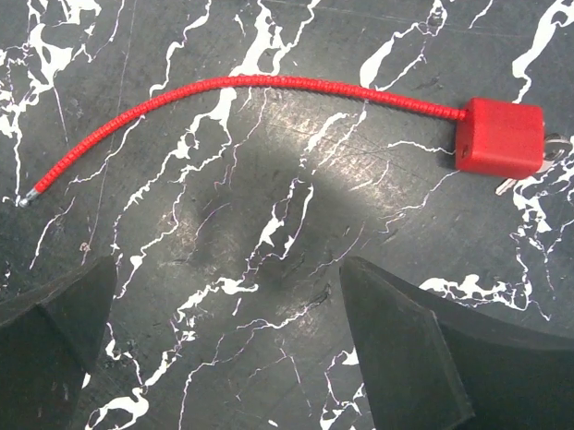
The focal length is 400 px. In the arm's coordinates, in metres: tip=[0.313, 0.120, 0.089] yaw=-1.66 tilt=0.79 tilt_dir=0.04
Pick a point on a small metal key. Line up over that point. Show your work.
Small metal key: at (556, 143)
Spot straight below the gripper: (244, 234)
Error right in the image ≈ 0.150 m
Error up in the image ≈ 0.048 m
Image right, in the arm's axes = (cos(yaw), sin(yaw)) = (cos(-1.66), sin(-1.66)) = (-0.089, -0.996)
Image up, in the arm's axes = (-sin(yaw), cos(yaw)) = (0.996, -0.089)
Move = error right * image right + error up * image up = 0.150 * (-0.089, -0.996) + 0.048 * (0.996, -0.089) = (0.034, -0.154) m
Target = tip + move = (0.313, 0.120) + (0.034, -0.154) = (0.347, -0.034) m
Length of the move = sqrt(0.034^2 + (-0.154)^2) = 0.158 m
Lined up already (within 0.02 m)? 0.158 >= 0.02, so no
